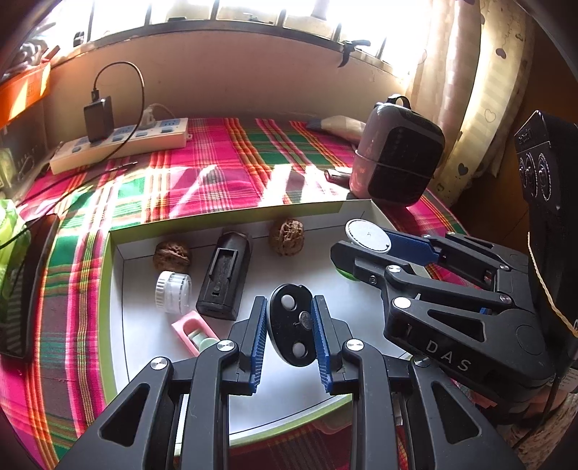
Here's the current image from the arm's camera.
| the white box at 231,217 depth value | 166 mm. |
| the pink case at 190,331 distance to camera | 113 mm. |
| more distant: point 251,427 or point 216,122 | Point 216,122. |
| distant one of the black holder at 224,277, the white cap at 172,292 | The black holder. |
